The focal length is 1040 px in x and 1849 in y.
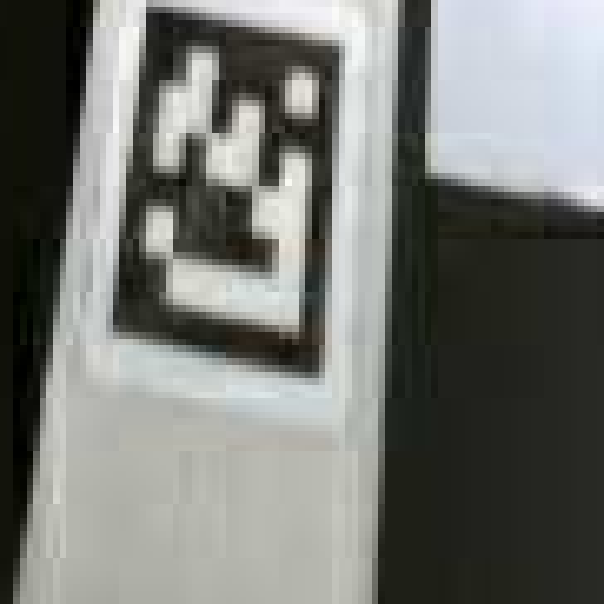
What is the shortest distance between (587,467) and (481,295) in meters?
0.016

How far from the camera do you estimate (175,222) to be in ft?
0.316

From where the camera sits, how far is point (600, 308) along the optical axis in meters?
0.129

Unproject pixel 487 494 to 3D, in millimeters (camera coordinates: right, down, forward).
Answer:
(21, 12, 123)

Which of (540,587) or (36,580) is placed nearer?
(36,580)

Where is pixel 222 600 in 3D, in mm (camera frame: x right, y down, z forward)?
(-7, 14, 89)

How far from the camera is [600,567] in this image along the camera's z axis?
0.122 m

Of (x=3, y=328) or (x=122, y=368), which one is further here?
(x=3, y=328)

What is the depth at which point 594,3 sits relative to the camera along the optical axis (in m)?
0.137

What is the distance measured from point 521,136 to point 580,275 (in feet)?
0.040

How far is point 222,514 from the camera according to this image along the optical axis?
3.57 inches

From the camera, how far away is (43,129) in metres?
0.131

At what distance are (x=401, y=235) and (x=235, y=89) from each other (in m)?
0.036

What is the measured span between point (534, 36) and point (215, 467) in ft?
0.211

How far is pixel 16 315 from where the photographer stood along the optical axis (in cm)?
12.6

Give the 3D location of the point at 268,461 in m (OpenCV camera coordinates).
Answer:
(-0.003, 0.008, 0.092)

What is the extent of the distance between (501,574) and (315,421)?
0.037 meters

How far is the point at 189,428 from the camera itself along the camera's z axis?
0.092m

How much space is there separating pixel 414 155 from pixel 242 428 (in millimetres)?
47

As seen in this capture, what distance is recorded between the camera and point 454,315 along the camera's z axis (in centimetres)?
12.8
